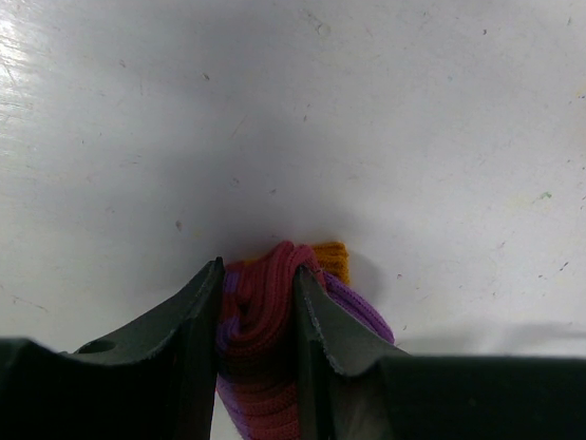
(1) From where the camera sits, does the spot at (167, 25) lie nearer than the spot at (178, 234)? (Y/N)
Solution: Y
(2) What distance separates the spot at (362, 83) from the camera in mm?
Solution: 134 millimetres or so.
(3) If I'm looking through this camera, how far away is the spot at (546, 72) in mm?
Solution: That's 157 millimetres.
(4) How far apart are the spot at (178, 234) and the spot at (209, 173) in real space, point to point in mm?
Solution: ~26 millimetres
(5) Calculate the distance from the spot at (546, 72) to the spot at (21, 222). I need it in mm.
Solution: My estimate is 189 millimetres.
